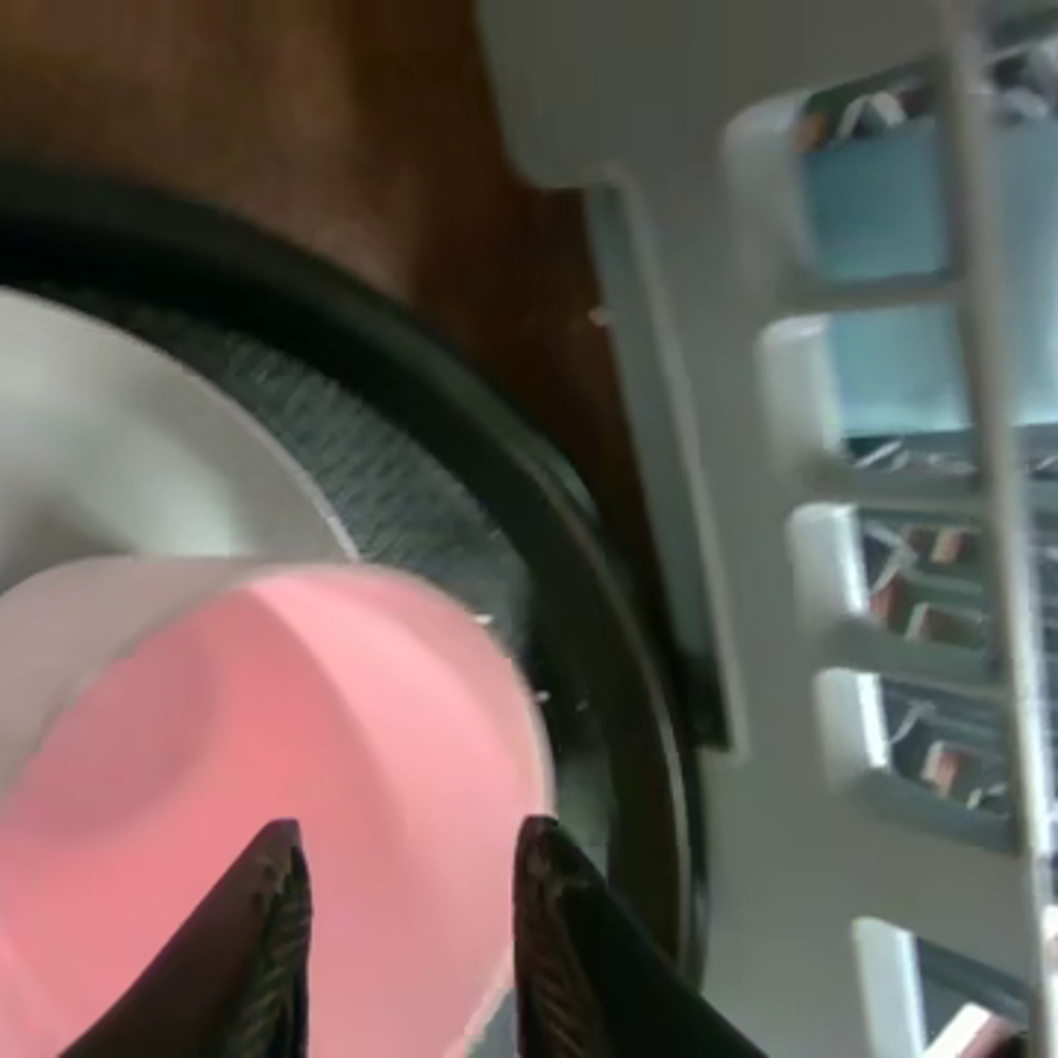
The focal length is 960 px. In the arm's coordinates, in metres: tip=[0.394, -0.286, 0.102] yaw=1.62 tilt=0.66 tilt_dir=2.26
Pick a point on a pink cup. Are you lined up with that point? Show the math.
Pink cup: pixel (198, 695)
Where the gripper would land if lowered vertically: (142, 673)
Offset right in the image: about 0.009 m
Offset up in the image: about -0.004 m
Image right, in the arm's axes = (cos(yaw), sin(yaw)) = (cos(1.62), sin(1.62)) = (-0.049, 0.999)
Image up, in the arm's axes = (-sin(yaw), cos(yaw)) = (-0.999, -0.049)
Move = offset right * image right + offset up * image up = 0.009 * (-0.049, 0.999) + (-0.004) * (-0.999, -0.049) = (0.004, 0.009) m
New position = tip + move = (0.394, -0.286) + (0.004, 0.009) = (0.398, -0.277) m
Length of the move = sqrt(0.004^2 + 0.009^2) = 0.010 m
Lined up (within 0.02 m)? 0.010 < 0.02, so yes
